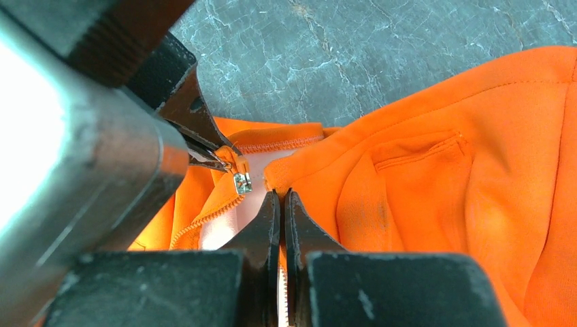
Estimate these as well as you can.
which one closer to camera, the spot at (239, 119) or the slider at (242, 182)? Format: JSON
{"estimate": "slider at (242, 182)"}
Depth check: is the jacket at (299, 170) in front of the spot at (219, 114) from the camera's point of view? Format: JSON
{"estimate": true}
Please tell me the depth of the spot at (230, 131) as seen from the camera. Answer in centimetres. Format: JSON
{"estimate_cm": 25.7}
